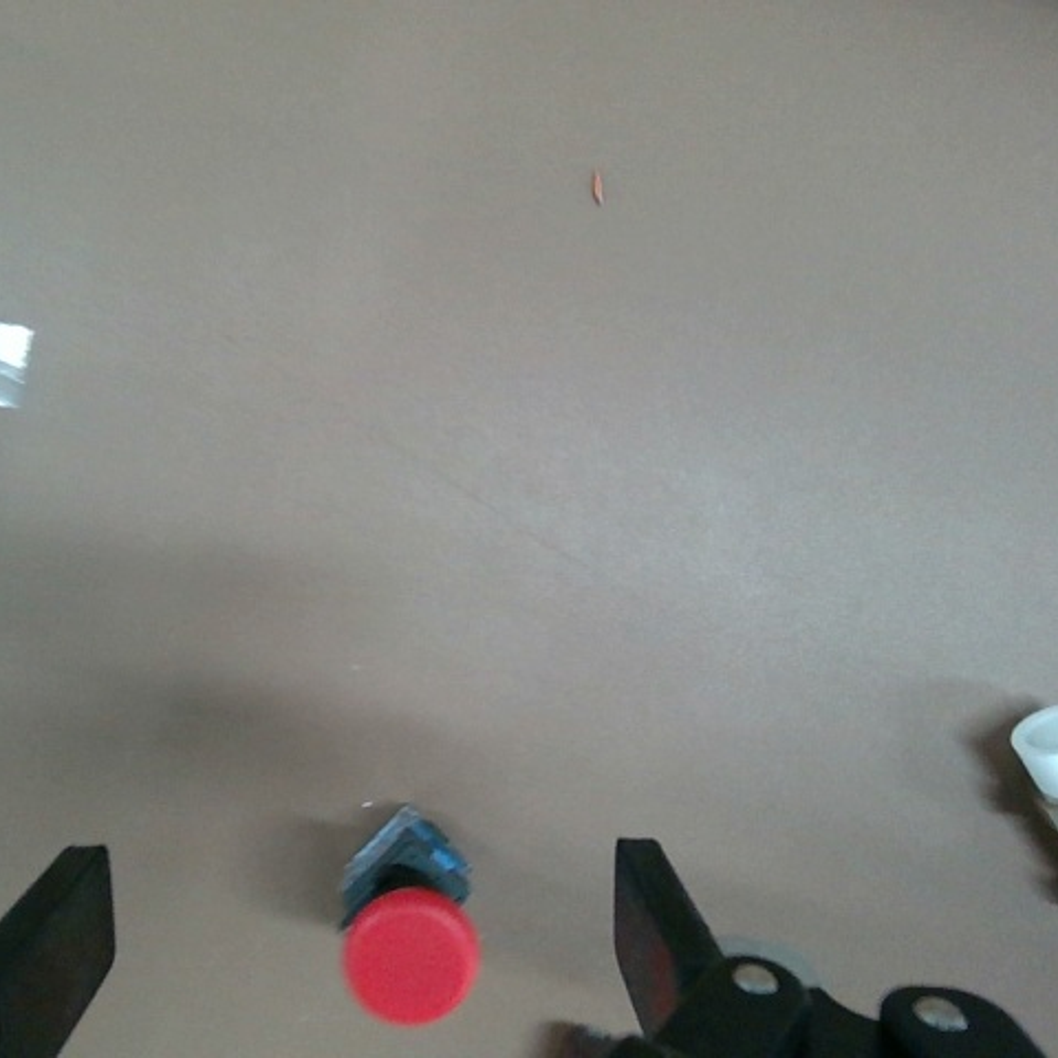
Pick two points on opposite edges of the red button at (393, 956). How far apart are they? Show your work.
Actual size ≈ 3.8 cm
Endpoints: (344, 956), (479, 956)
Size in pixels = 479 − 344 = 135 px
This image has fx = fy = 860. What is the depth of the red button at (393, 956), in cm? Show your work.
Depth = focal length × actual size ÷ size in pixels = 860 × 3.8 ÷ 135 = 24.2 cm
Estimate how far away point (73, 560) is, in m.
0.307
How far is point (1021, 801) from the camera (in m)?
0.327
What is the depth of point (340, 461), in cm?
31.2
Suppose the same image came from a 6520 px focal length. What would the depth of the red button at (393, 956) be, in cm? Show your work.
Depth = focal length × actual size ÷ size in pixels = 6520 × 3.8 ÷ 135 = 183.5 cm
